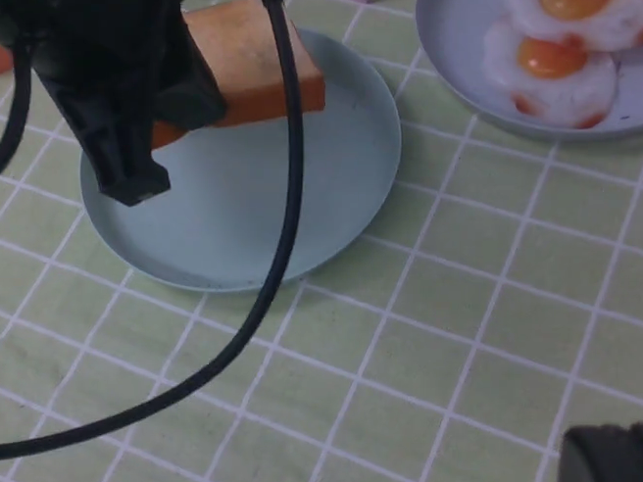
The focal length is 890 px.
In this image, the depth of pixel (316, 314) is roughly 472 millimeters.
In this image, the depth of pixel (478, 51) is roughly 546 millimeters.
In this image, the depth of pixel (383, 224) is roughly 496 millimeters.
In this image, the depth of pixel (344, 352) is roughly 459 millimeters.
